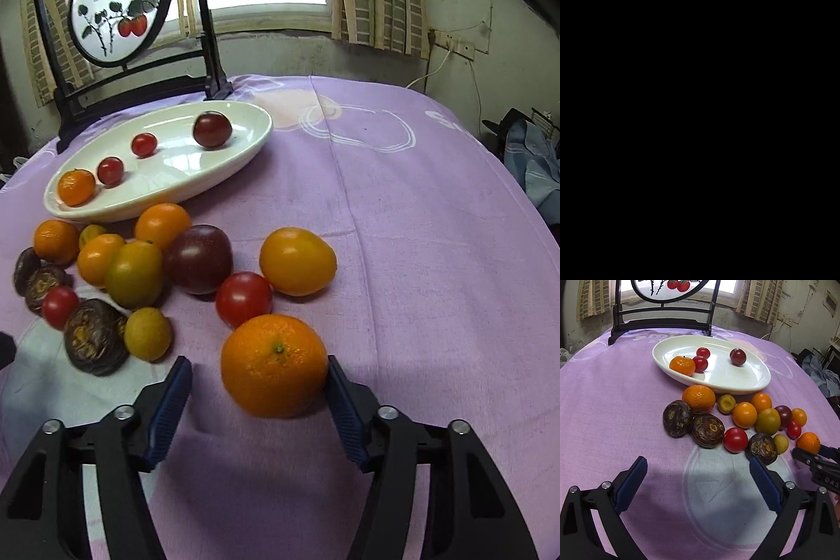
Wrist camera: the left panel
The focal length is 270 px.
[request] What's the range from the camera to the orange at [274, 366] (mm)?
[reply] That's 92 mm.
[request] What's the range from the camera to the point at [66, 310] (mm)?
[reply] That's 123 mm.
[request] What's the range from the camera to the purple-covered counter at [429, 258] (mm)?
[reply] That's 161 mm.
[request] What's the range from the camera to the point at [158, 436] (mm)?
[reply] That's 66 mm.
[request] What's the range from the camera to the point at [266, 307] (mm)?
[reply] That's 129 mm.
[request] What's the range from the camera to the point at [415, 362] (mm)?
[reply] That's 122 mm.
